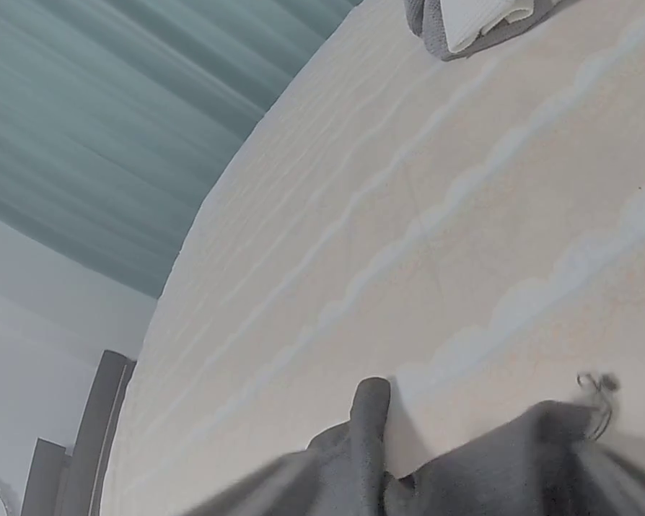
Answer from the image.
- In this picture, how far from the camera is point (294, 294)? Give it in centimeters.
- 28.8 centimeters.
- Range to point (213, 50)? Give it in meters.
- 1.444 meters.
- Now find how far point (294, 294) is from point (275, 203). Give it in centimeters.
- 21.9 centimeters.
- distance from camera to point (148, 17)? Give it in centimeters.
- 136.7 centimeters.
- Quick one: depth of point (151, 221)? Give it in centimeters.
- 214.2 centimeters.
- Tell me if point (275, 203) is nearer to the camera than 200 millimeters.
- No.
